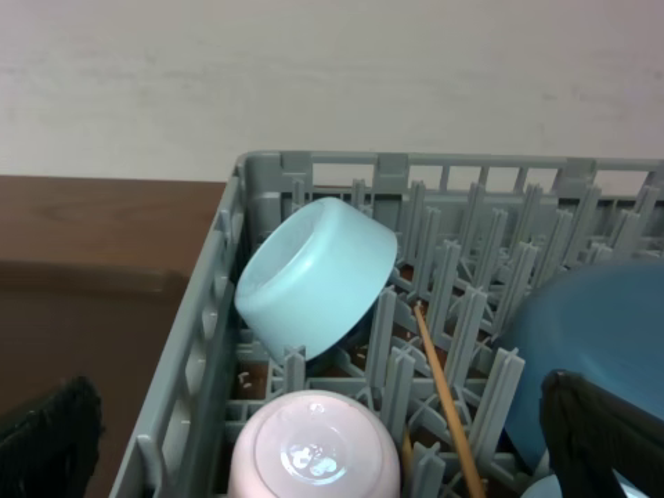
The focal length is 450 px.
Guess how far the white cup at (x=314, y=450) is from the lens.
Options: 0.24 m | 0.15 m
0.15 m
I wonder if the blue plate at (x=646, y=347) is further away from the camera than the wooden chopstick at (x=446, y=401).
Options: Yes | No
No
Which is closer to the camera if you compare the surface at (x=245, y=118) and the light blue cup at (x=314, y=278)?
Options: the light blue cup at (x=314, y=278) | the surface at (x=245, y=118)
the light blue cup at (x=314, y=278)
What's the distance between the light blue cup at (x=314, y=278) and the white cup at (x=314, y=450)?
Options: 0.07 m | 0.04 m | 0.11 m | 0.03 m
0.11 m
Need depth of the rack at (x=217, y=278) from the camera.
Options: 0.09 m | 0.19 m | 0.28 m | 0.13 m
0.28 m
What's the camera's distance to the surface at (x=35, y=342)?
Options: 1.37 m | 0.16 m | 0.67 m | 0.33 m
0.33 m
Depth of the surface at (x=22, y=321) from the viewer?
Options: 0.19 m | 0.66 m | 0.10 m | 0.35 m
0.35 m
